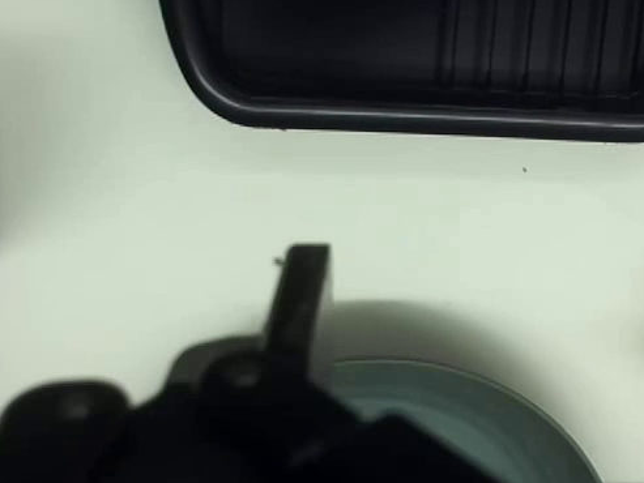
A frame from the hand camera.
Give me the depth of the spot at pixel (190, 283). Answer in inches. 19 in
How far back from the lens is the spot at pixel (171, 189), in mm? 463 mm
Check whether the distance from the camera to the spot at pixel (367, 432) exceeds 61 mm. yes
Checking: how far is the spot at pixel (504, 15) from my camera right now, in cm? 43 cm
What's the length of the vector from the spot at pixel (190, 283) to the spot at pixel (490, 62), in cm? 18 cm
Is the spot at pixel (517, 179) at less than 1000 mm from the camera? yes
